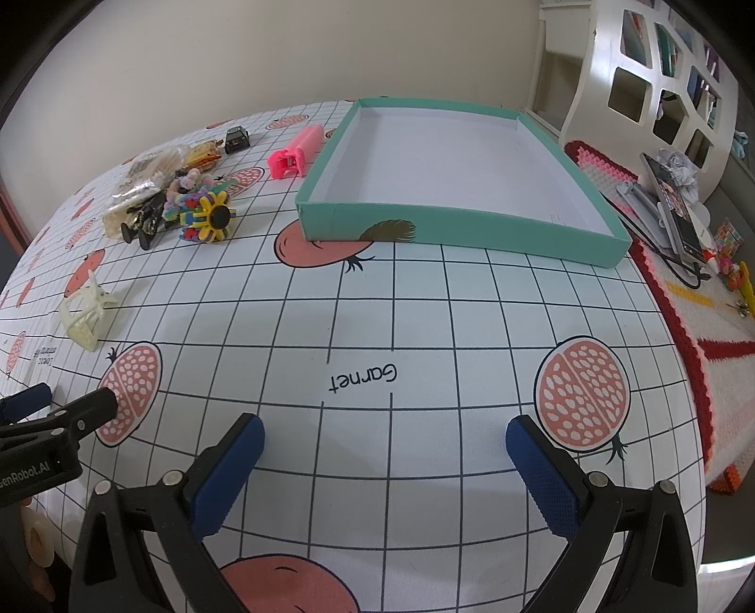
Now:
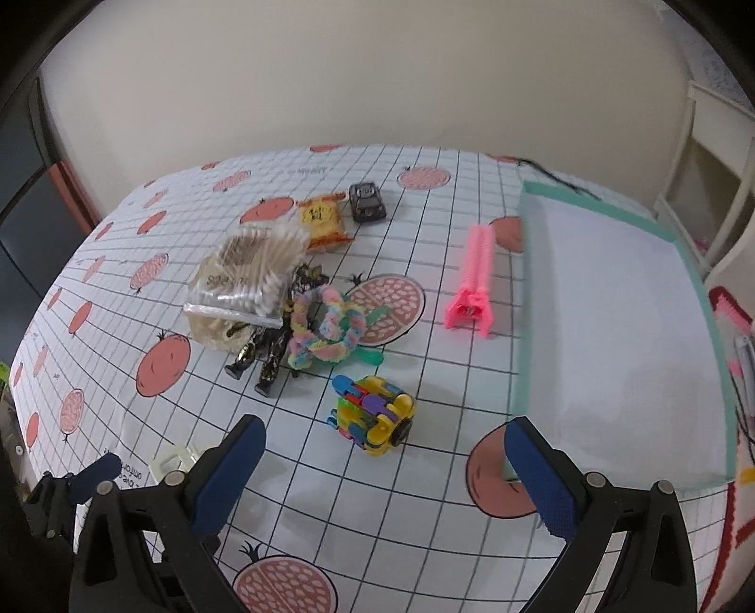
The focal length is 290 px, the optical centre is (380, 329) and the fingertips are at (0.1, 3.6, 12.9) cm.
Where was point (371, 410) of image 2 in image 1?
[197, 199]
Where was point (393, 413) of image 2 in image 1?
[211, 196]
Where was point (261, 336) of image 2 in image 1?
[147, 208]
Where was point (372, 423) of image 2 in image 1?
[198, 209]
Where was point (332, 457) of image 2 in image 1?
[180, 263]
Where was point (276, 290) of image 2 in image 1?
[160, 179]
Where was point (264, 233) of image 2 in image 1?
[157, 154]
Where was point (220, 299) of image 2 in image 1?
[125, 195]
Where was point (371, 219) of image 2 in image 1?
[238, 148]
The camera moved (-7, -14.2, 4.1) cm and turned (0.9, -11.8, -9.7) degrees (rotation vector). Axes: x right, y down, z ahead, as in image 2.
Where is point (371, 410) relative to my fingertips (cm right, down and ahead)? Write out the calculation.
Match in image 1: (197, 199)
Lens distortion: too large to triangulate
Depth ≈ 13.9 cm
Right of the camera = (x - centre x) · depth / focal length = (371 - 380) · 13.9 / 290 = -0.4 cm
Down from the camera = (y - centre y) · depth / focal length = (410 - 329) · 13.9 / 290 = 3.9 cm
Offset = (right, down, depth) - fingertips = (-0.4, 3.9, 13.9) - (0.1, 3.6, 12.9) = (-0.5, 0.3, 1.0) cm
Would the fingertips close on that exact spot? maybe
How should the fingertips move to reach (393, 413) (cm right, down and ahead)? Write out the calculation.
Match in image 1: (211, 196)
Lens distortion: too large to triangulate
Depth ≈ 13.9 cm
Right of the camera = (x - centre x) · depth / focal length = (393 - 380) · 13.9 / 290 = 0.6 cm
Down from the camera = (y - centre y) · depth / focal length = (413 - 329) · 13.9 / 290 = 4.0 cm
Offset = (right, down, depth) - fingertips = (0.6, 4.0, 13.9) - (0.1, 3.6, 12.9) = (0.5, 0.4, 1.0) cm
Would the fingertips close on that exact spot? maybe
